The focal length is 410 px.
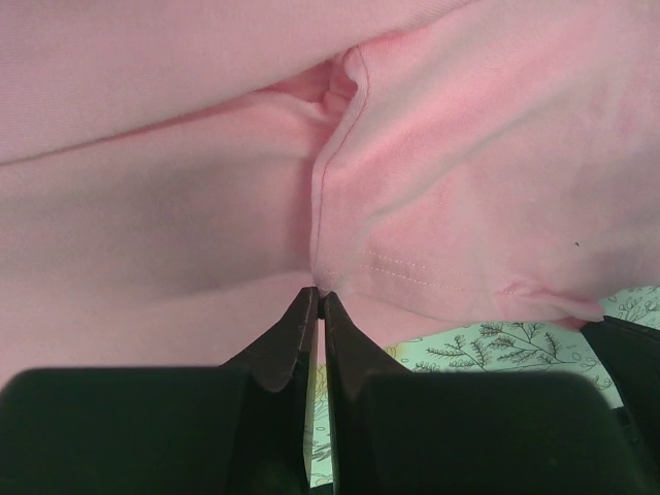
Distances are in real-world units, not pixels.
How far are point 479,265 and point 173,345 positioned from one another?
13.4 cm

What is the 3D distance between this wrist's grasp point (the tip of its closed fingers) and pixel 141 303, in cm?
6.7

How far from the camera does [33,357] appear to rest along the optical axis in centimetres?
15.7

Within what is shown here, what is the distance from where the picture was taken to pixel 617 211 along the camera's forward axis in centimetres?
17.7

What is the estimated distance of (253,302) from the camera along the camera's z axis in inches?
6.57

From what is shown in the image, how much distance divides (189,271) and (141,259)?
0.056 feet

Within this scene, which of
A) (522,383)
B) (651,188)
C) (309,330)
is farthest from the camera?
(651,188)

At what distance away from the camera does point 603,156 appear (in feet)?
0.532

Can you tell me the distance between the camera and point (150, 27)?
0.347ft

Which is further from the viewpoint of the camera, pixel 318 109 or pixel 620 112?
pixel 620 112

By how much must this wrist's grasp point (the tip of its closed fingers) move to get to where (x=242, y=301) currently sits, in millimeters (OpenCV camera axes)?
(-31, 3, 16)

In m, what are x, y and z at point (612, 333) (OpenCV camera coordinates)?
(0.143, 0.041, 0.198)

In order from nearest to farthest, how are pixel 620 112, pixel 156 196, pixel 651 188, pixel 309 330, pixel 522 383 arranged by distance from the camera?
pixel 522 383
pixel 309 330
pixel 156 196
pixel 620 112
pixel 651 188

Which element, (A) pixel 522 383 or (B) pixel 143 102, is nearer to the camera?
(A) pixel 522 383

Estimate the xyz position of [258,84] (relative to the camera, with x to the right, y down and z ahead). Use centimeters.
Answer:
(-1.8, -4.8, 11.6)

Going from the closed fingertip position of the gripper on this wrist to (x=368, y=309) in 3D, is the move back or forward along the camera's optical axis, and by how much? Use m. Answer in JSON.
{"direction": "forward", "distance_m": 0.026}

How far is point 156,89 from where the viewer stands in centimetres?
10.9

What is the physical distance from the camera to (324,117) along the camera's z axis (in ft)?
0.432

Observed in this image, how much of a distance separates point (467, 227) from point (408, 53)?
7.6cm

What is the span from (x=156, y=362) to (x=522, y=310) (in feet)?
0.559

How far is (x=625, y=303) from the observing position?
232 mm

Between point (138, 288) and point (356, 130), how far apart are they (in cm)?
9.6

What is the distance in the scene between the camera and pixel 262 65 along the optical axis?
11.3 centimetres

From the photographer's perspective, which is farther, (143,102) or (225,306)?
(225,306)

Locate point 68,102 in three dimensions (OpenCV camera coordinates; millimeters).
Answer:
(-67, -39, 106)

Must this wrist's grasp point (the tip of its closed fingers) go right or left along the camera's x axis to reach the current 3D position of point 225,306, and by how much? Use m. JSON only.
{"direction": "left", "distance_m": 0.038}

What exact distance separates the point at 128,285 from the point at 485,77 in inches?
5.61
